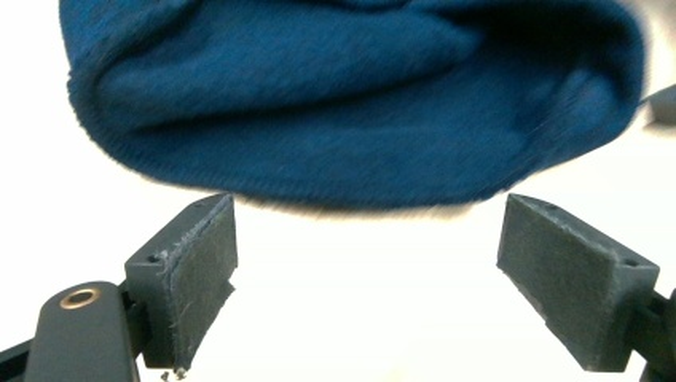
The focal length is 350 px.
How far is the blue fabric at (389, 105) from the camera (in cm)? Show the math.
True size ~ 23.1 cm
Endpoints: (72, 105), (636, 105)
Size in the image = 636 - 72 = 564 px
Distance from the camera = focal length * true size / size in the image = 350 * 23.1 / 564 = 14.3 cm
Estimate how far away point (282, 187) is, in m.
0.137
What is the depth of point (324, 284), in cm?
12.4
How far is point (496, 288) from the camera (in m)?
0.123
